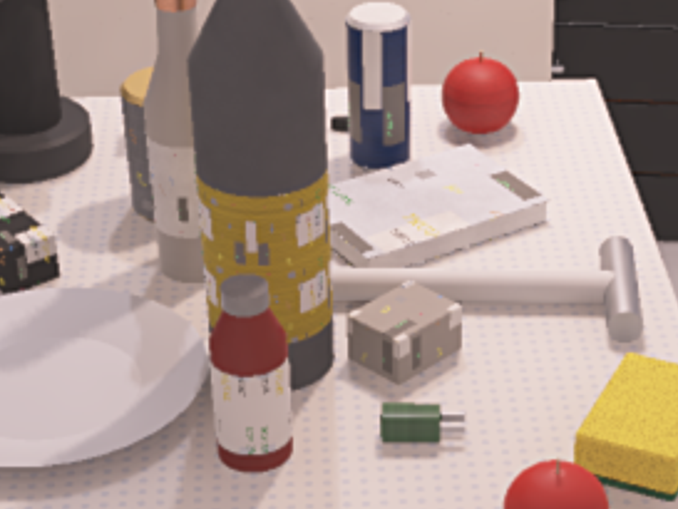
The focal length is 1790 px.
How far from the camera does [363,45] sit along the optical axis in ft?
4.819

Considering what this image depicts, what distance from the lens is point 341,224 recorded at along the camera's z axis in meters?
1.412

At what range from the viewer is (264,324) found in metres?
1.128

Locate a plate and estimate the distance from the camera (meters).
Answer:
(45, 376), 1.268 meters

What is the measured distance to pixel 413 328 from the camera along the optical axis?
1.246 metres

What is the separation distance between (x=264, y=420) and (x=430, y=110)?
549 millimetres

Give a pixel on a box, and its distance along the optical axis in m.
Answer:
(403,331), 1.243 m

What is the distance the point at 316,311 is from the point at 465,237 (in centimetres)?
21.9

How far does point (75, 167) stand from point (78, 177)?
10mm

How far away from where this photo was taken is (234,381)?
3.723ft

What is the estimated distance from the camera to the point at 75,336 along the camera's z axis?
131.1 cm

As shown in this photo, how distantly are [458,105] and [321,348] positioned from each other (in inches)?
14.83

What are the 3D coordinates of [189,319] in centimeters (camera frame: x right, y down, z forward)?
(-11.0, 4.8, 133.5)

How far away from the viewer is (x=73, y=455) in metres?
1.166

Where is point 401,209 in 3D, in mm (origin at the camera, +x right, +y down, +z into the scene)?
(49, -35, 1430)

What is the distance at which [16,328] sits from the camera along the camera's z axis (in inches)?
51.73
